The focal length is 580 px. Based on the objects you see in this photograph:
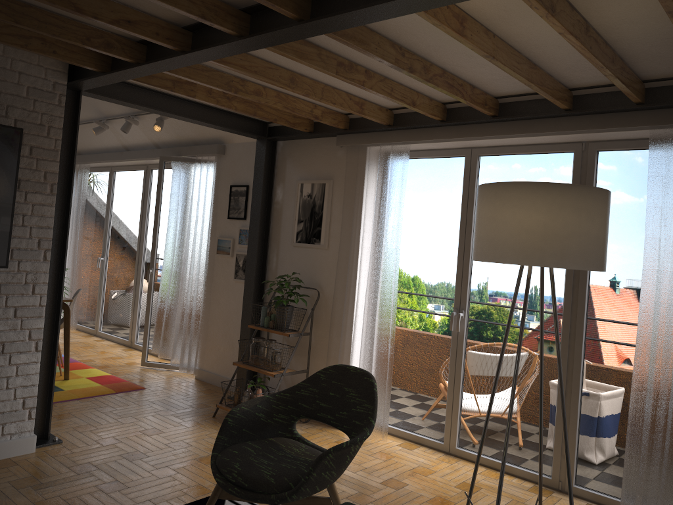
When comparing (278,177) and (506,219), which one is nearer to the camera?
(506,219)

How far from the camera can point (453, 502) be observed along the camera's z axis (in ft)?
11.2

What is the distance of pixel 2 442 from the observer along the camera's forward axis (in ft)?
11.6

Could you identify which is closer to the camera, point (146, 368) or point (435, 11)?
point (435, 11)

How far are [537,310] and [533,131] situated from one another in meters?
1.19

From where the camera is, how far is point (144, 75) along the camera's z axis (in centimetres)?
341

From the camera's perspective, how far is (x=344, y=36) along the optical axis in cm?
263

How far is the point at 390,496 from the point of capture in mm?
3437

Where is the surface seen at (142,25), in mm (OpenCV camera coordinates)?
(-927, -969, 2790)

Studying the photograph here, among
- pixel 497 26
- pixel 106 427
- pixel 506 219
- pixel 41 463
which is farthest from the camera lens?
pixel 106 427

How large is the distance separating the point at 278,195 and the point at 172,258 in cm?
157

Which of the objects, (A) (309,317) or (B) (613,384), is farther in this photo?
(A) (309,317)

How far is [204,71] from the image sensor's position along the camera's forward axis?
11.8ft

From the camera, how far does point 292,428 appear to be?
3.02 meters

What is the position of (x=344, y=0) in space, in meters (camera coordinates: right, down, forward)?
(0.03, -0.91, 2.33)

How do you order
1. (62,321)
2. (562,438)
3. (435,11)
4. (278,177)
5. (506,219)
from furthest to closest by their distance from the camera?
(62,321) > (278,177) > (562,438) > (435,11) > (506,219)

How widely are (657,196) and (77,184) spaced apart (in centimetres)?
691

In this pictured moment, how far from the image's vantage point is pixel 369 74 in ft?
11.2

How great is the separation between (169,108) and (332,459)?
3064mm

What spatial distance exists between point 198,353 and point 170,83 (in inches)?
115

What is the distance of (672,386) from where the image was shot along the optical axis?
3.14 metres

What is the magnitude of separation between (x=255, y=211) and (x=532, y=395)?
9.01 feet

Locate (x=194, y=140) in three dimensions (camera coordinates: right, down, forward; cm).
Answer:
(-149, -91, 610)
